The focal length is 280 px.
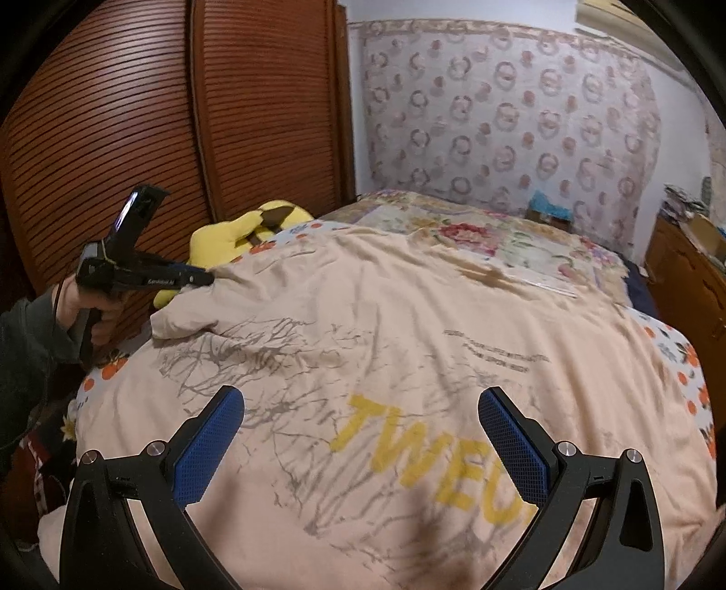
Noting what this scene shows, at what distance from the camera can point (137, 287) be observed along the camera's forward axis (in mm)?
223

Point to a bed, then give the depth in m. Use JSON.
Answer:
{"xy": [498, 235], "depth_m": 1.051}

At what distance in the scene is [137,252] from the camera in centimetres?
22.2

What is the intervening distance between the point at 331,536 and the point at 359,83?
2.498 metres

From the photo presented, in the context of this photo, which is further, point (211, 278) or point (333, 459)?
point (211, 278)

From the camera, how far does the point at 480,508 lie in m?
0.128

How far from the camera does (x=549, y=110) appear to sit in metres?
1.182

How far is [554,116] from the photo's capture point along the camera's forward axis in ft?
3.884

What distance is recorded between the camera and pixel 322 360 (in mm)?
238

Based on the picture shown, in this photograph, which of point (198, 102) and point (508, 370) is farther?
point (198, 102)

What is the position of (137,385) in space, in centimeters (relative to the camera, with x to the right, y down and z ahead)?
(-21.9, 7.4, 20.6)

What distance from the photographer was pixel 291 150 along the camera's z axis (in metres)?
0.994

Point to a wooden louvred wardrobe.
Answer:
(135, 114)

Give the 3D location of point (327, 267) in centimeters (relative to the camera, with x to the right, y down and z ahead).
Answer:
(-3.9, -5.2, 34.0)

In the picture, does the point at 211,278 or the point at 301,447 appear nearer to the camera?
the point at 301,447

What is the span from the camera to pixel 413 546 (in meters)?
0.115

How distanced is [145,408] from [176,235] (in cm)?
73.1

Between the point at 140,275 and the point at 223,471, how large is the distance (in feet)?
0.678
